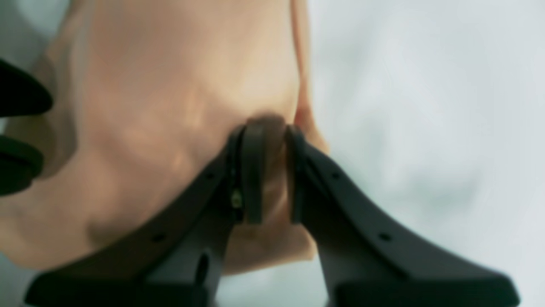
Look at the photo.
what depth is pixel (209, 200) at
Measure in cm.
It's about 7.2 cm away.
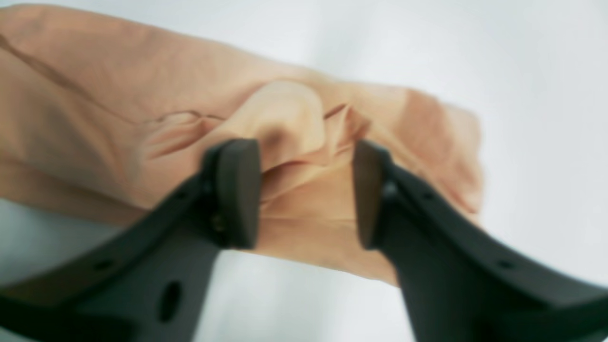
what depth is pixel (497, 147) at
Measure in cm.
It's about 22.4 cm away.
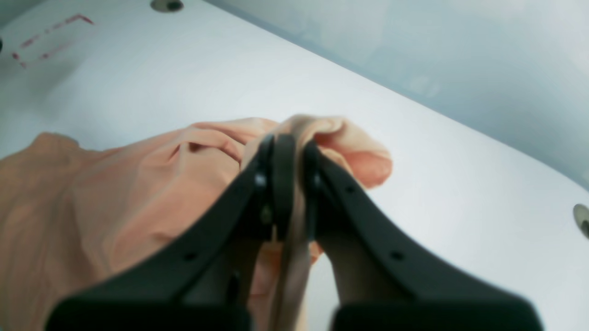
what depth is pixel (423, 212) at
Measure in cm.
It's about 38.2 cm away.
